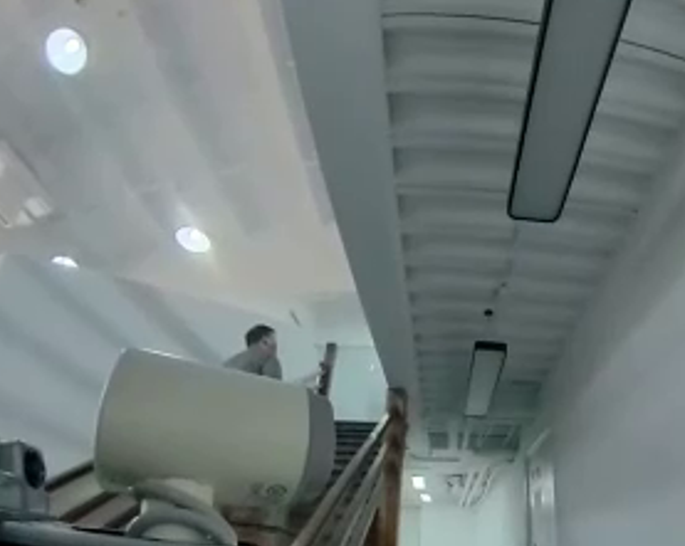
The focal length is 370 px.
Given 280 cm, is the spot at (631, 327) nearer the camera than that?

Yes

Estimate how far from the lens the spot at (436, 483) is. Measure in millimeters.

I'd estimate 3786 mm.

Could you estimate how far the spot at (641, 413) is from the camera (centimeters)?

The spot at (641, 413) sits about 120.7 cm away.

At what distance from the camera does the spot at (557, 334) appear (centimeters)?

Looks like 248.4 cm.

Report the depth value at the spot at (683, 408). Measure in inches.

Around 35.5 in.

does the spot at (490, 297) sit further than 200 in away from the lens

No

